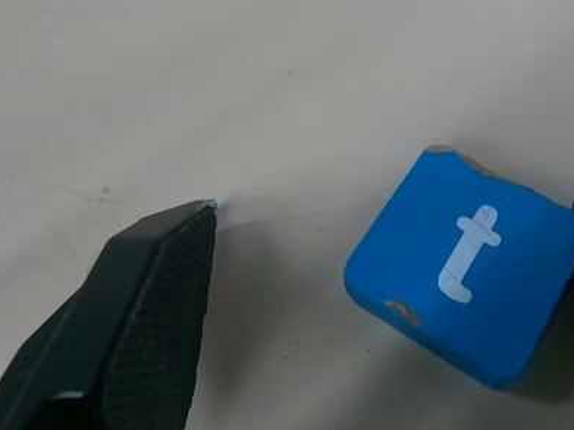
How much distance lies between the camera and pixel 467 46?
12.2cm

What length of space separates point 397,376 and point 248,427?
0.025m

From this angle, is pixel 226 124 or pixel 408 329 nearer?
pixel 408 329

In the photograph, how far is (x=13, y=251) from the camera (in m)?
0.111

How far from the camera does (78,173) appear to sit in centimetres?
11.6

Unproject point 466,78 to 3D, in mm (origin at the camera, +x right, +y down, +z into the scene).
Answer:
(38, -29, 118)

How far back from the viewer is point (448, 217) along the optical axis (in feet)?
0.305

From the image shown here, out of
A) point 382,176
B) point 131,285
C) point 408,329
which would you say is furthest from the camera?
point 382,176

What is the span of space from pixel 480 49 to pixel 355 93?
0.030m

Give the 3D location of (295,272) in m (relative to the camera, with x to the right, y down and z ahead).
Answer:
(0.002, 0.010, 0.104)

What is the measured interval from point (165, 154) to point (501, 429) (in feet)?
0.254

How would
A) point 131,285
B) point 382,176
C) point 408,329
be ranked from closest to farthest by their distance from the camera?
point 131,285 < point 408,329 < point 382,176

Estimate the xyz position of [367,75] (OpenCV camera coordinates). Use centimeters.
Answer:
(1.7, -3.0, 12.1)

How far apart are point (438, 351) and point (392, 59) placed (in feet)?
0.209

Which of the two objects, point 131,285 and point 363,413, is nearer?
point 131,285

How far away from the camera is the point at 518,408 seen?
93mm

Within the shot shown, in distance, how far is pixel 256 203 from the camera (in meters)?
0.110

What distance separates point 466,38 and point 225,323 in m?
0.079

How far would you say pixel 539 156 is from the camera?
4.34 inches

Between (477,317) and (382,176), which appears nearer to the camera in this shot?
(477,317)

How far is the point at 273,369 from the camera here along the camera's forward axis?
0.319 ft

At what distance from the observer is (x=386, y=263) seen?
9.2 cm
